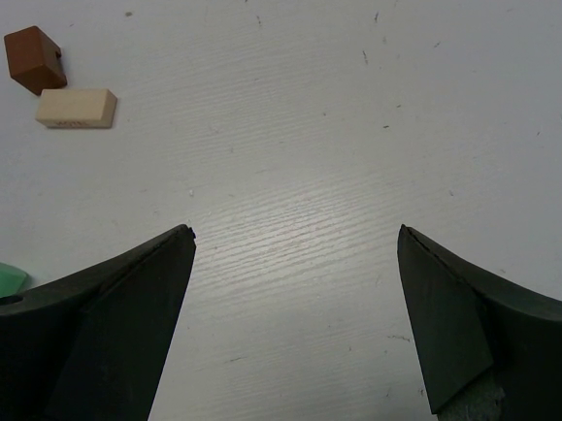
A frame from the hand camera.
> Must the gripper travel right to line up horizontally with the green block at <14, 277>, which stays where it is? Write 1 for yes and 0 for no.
0
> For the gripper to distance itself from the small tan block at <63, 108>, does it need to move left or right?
right
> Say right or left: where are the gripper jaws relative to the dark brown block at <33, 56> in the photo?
right
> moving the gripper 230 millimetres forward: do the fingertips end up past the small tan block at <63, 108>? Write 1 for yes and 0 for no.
1
